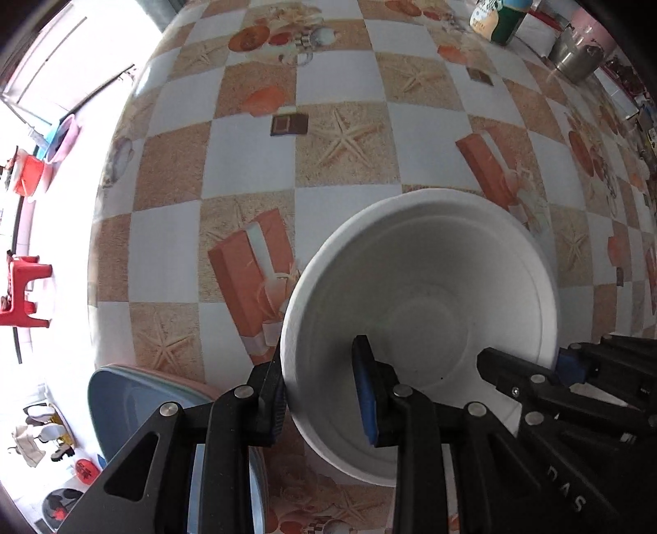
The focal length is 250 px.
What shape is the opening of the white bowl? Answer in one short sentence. The opening of the white bowl is round.
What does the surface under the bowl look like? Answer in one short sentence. It is a table covering with white and tan checks, printed with starfish and gift boxes.
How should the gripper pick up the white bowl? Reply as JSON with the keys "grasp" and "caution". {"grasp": "pinch the rim with one finger inside and one outside", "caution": "grip gently so the wall is not bent or crushed, and keep it level when lifting"}
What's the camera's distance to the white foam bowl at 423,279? It's roughly 132 millimeters from the lens.
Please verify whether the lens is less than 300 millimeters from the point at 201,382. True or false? true
